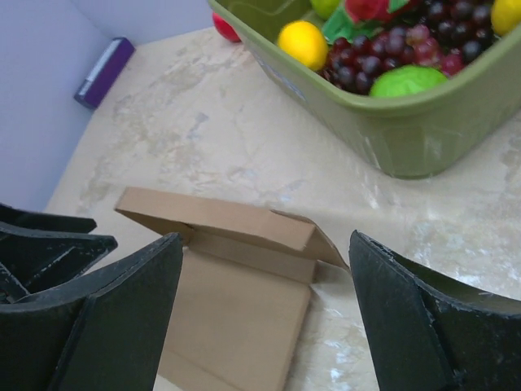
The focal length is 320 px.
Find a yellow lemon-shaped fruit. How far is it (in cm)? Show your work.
Location: (301, 38)
Endpoints: (284, 28), (326, 56)
Size in pixels = √((326 - 284)² + (56 - 28)²) = 50 px
Physical size ≈ 7.1 cm
Depth = focal length × physical size / size in pixels = 320 × 7.1 / 50 = 45.4 cm
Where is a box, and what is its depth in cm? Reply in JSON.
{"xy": [250, 260], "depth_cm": 41.3}
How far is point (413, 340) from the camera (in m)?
0.08
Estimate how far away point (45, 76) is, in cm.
69.6
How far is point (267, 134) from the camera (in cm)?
48.8
